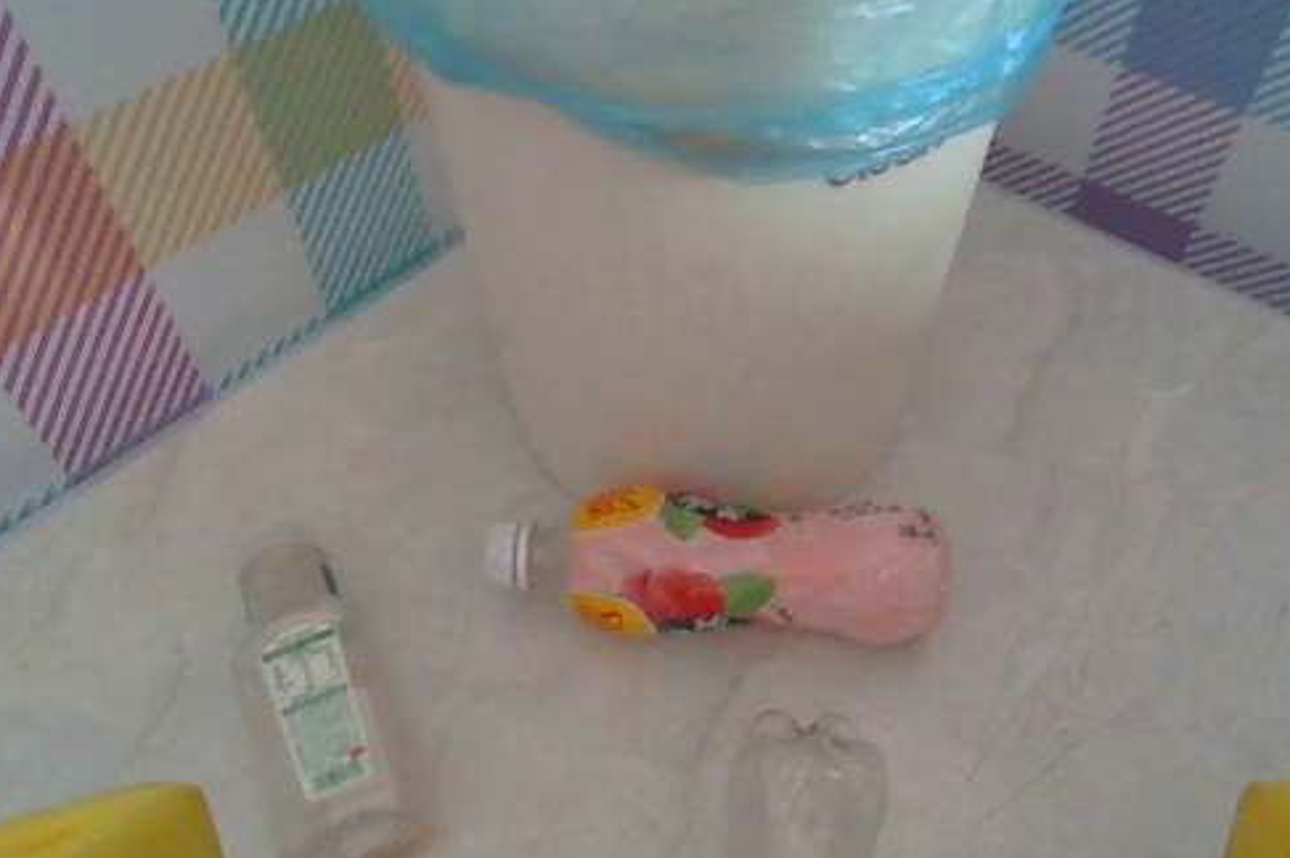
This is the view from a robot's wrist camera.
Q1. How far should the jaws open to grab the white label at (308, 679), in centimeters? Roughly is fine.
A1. I'd put it at 3 cm.

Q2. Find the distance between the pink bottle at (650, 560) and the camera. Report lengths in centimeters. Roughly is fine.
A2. That's 45 cm.

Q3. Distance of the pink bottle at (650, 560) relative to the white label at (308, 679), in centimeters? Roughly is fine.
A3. I get 15 cm.

